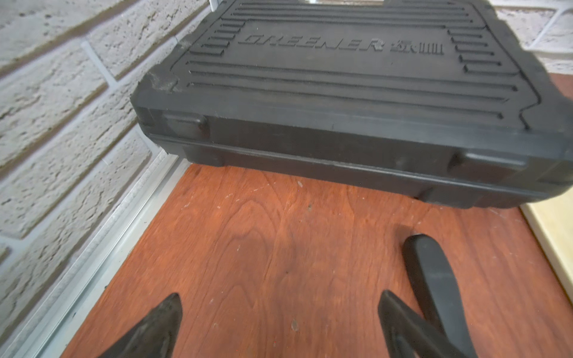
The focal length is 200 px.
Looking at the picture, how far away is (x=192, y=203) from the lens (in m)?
0.207

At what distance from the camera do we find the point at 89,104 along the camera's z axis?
19.8 centimetres

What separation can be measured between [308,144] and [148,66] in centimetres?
23.1

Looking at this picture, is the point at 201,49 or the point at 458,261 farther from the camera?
the point at 201,49

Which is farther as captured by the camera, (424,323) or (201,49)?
(201,49)

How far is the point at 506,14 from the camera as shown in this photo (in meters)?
0.271

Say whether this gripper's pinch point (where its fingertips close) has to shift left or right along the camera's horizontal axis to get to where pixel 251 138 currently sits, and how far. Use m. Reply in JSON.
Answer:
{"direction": "left", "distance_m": 0.027}

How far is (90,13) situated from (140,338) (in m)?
0.260

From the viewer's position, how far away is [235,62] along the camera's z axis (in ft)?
0.648

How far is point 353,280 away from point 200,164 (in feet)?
0.635

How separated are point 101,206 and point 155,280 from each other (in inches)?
5.10

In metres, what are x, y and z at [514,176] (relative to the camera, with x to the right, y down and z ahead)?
(0.160, -0.004, 0.137)

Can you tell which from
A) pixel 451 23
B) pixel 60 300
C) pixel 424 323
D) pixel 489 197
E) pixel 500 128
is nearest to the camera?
pixel 424 323

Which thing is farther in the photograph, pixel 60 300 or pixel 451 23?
pixel 451 23

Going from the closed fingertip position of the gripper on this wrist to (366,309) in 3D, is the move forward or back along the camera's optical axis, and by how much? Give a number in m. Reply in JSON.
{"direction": "forward", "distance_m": 0.053}

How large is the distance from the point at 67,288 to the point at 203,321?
0.159m

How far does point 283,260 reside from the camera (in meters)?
0.171

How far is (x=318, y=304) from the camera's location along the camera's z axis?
0.496ft

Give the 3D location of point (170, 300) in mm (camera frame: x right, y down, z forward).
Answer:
(-48, 47, 85)

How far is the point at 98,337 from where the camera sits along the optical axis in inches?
5.91

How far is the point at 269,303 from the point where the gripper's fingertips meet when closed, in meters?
0.070

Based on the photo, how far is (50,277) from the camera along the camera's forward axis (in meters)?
0.199

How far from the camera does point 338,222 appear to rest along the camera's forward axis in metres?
0.186

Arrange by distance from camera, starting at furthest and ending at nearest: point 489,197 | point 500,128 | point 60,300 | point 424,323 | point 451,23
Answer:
point 451,23
point 60,300
point 489,197
point 500,128
point 424,323

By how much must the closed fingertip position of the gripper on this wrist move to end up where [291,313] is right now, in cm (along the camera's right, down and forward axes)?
(0.7, 4.1, 5.4)

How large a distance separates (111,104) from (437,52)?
0.334m

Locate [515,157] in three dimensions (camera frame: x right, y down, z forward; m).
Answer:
(0.151, -0.015, 0.129)
